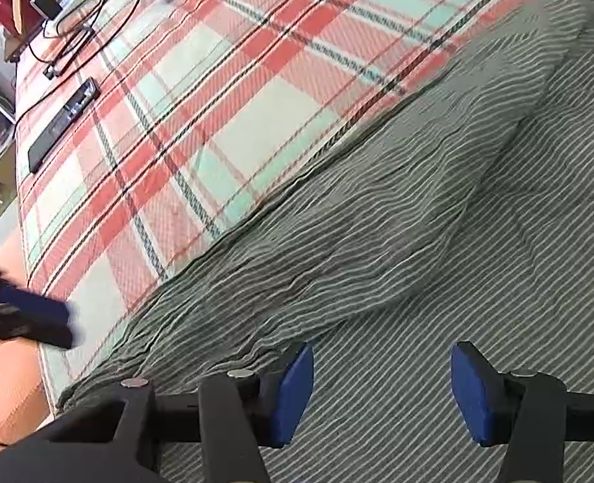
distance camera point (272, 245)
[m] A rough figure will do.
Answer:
0.27
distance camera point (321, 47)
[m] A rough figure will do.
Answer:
0.37
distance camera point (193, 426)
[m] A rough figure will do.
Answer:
0.09
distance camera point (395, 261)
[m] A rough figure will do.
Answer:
0.23
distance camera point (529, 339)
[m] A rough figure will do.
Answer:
0.19
